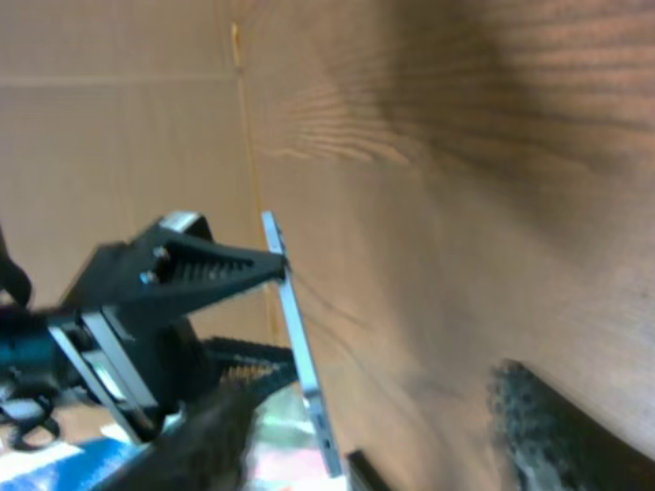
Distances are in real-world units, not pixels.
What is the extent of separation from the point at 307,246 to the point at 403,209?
0.878 ft

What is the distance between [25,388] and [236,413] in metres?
0.191

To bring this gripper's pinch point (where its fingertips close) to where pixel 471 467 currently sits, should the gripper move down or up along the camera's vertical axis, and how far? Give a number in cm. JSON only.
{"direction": "down", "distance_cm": 14.4}

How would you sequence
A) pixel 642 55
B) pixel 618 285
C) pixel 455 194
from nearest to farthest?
pixel 642 55 < pixel 618 285 < pixel 455 194

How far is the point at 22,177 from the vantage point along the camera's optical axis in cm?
68.5

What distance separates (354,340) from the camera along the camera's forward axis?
52.7 cm

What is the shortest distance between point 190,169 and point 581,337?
682mm

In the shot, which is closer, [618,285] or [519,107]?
[618,285]

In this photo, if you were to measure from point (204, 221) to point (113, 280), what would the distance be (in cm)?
9.4

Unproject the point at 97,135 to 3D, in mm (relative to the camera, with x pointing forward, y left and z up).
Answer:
(710, 355, 171)

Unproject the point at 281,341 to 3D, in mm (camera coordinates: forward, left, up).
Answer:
(868, 87, -186)

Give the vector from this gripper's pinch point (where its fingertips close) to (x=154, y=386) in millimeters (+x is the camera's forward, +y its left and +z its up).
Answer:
(134, 93, -36)

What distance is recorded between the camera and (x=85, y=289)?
0.696 ft

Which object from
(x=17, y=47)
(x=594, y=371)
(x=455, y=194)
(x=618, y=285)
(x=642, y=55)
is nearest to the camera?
(x=642, y=55)

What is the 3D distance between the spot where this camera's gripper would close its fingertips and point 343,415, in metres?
0.558

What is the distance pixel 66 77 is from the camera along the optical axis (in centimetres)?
67.9

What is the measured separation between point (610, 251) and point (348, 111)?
0.286 meters

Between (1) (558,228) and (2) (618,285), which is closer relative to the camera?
(2) (618,285)

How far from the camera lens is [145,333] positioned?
0.672 ft

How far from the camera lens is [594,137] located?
0.201 metres

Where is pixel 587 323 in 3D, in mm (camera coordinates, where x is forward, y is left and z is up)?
(223, -137, -41)

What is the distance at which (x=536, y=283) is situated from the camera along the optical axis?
25.1 cm

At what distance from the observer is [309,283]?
64.5 centimetres

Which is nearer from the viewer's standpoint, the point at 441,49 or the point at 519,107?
the point at 519,107

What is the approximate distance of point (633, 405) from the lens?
0.678ft

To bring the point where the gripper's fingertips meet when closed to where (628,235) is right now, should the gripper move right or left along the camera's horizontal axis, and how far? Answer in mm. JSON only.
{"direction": "right", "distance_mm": 132}

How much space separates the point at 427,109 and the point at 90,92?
59.1cm
